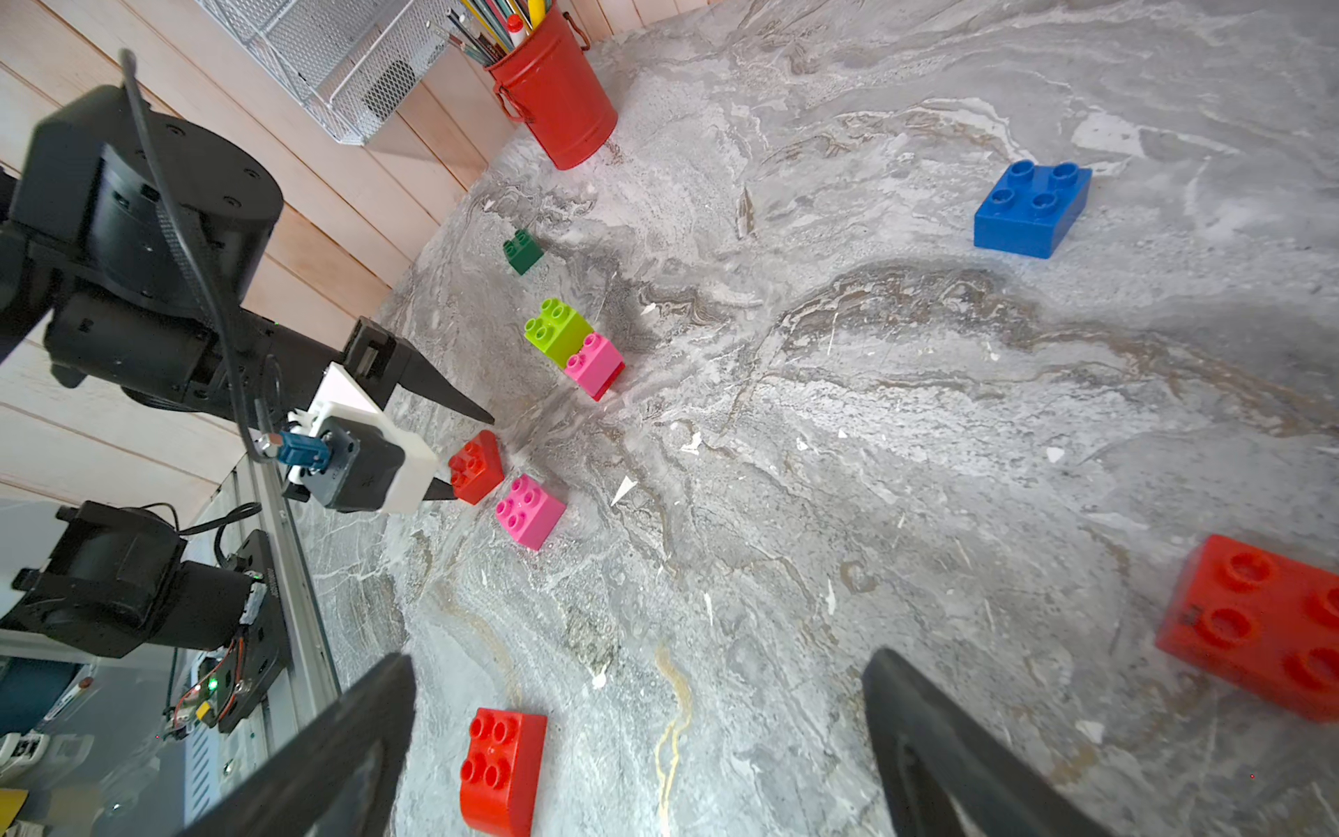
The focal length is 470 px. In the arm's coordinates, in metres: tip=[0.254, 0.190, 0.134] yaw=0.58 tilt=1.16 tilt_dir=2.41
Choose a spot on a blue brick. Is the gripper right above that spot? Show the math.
Blue brick: pixel (1034, 204)
Where the gripper would land: (809, 726)
Gap right in the image ≈ 0.143 m
Gap up in the image ≈ 0.179 m
Image right, in the arm's axes = (cos(yaw), sin(yaw)) = (cos(0.58), sin(0.58)) = (0.836, 0.548)
Image up, in the arm's axes = (-sin(yaw), cos(yaw)) = (-0.548, 0.836)
Move = gap right · image right + gap up · image up = 0.143 · (0.836, 0.548) + 0.179 · (-0.548, 0.836) = (0.021, 0.228) m
New position = tip + move = (0.254, 0.190) + (0.021, 0.228) = (0.275, 0.418) m
Distance to move = √(0.021² + 0.228²) = 0.229 m
Lined up (within 0.02 m)? 0.229 ≥ 0.02, so no
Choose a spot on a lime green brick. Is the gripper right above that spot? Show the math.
Lime green brick: pixel (560, 329)
Where the gripper would land: (809, 726)
Gap right in the image ≈ -0.100 m
Gap up in the image ≈ 0.198 m
Image right, in the arm's axes = (cos(yaw), sin(yaw)) = (cos(0.58), sin(0.58)) = (0.836, 0.548)
Image up, in the arm's axes = (-sin(yaw), cos(yaw)) = (-0.548, 0.836)
Move = gap right · image right + gap up · image up = -0.100 · (0.836, 0.548) + 0.198 · (-0.548, 0.836) = (-0.192, 0.111) m
New position = tip + move = (0.254, 0.190) + (-0.192, 0.111) = (0.062, 0.301) m
Distance to move = √((-0.192)² + 0.111²) = 0.222 m
Lined up (within 0.02 m)? 0.222 ≥ 0.02, so no
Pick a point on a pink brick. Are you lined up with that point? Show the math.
Pink brick: pixel (532, 510)
Where the gripper would land: (809, 726)
Gap right in the image ≈ -0.143 m
Gap up in the image ≈ 0.109 m
Image right, in the arm's axes = (cos(yaw), sin(yaw)) = (cos(0.58), sin(0.58)) = (0.836, 0.548)
Image up, in the arm's axes = (-sin(yaw), cos(yaw)) = (-0.548, 0.836)
Move = gap right · image right + gap up · image up = -0.143 · (0.836, 0.548) + 0.109 · (-0.548, 0.836) = (-0.179, 0.013) m
New position = tip + move = (0.254, 0.190) + (-0.179, 0.013) = (0.075, 0.203) m
Distance to move = √((-0.179)² + 0.013²) = 0.179 m
Lined up (within 0.02 m)? 0.179 ≥ 0.02, so no
